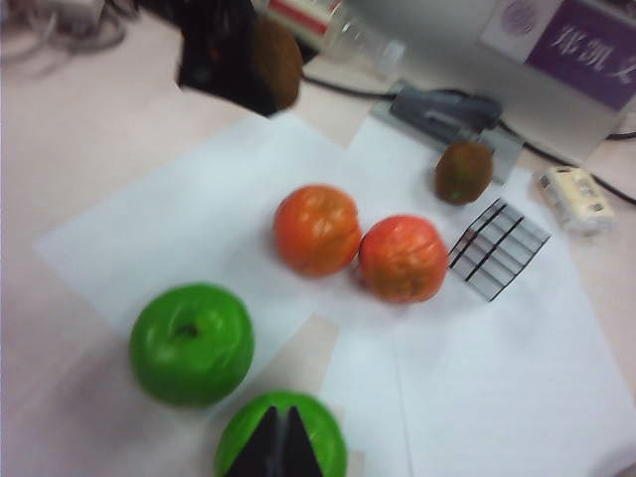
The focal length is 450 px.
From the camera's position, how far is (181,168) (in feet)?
1.465

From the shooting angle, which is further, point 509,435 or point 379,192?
point 379,192

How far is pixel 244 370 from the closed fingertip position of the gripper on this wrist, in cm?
21.3

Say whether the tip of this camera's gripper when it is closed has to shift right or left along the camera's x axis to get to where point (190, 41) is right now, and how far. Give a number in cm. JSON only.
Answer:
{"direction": "left", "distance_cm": 7.2}

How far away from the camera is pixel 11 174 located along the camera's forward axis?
404 mm

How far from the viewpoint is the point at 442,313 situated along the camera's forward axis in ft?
1.338

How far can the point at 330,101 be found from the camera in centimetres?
55.5

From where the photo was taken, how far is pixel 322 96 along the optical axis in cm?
55.7

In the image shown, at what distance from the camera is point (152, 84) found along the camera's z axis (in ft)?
1.667

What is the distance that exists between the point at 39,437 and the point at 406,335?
277 mm

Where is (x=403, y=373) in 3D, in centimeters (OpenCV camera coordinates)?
(6.5, 11.0, 36.7)

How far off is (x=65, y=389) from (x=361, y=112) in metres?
0.418

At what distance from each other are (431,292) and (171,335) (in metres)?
0.206

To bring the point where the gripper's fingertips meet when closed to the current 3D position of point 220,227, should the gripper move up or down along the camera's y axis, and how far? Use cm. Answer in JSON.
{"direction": "up", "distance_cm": 4.6}

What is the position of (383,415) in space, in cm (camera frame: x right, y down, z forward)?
(4.5, 13.6, 34.4)

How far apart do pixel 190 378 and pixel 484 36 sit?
494mm

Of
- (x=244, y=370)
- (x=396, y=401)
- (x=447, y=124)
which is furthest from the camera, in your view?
(x=447, y=124)

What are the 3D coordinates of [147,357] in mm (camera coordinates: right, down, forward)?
(-106, 72, 273)

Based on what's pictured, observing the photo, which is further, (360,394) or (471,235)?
(471,235)

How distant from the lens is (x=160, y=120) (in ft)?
1.569

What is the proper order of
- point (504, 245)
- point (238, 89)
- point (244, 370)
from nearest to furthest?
point (244, 370)
point (238, 89)
point (504, 245)

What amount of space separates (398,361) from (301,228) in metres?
0.136

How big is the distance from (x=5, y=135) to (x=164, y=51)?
206mm

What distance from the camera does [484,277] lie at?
0.416m

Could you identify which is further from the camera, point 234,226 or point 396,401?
point 234,226

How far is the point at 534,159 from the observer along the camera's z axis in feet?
1.862

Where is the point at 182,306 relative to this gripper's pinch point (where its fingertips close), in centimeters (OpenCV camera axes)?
(-8.1, 0.7, 19.3)
